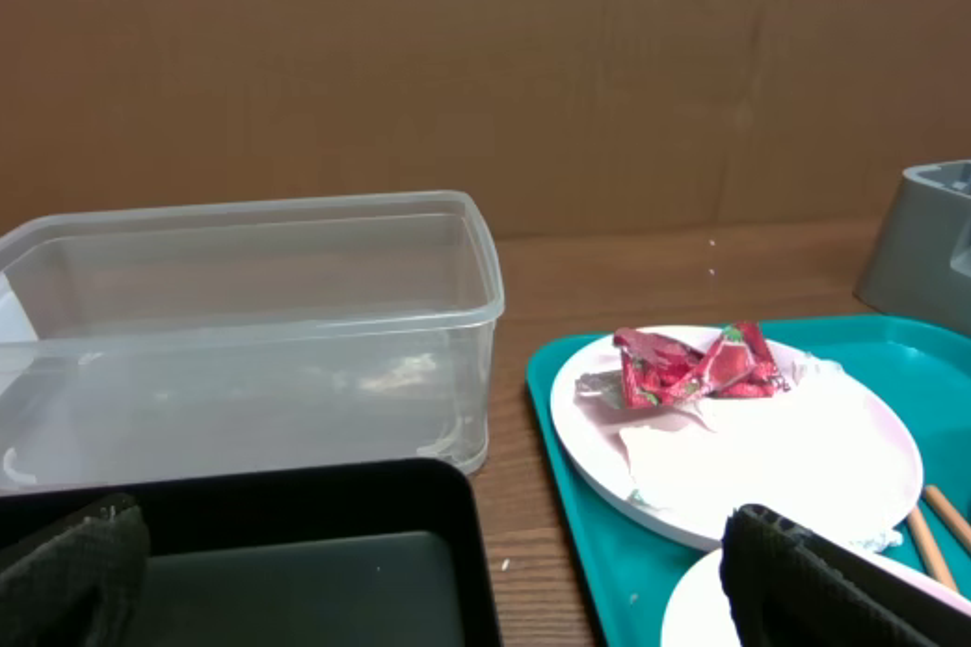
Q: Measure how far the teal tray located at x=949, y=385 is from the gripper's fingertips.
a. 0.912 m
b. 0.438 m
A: b
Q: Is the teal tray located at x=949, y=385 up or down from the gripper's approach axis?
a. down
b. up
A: a
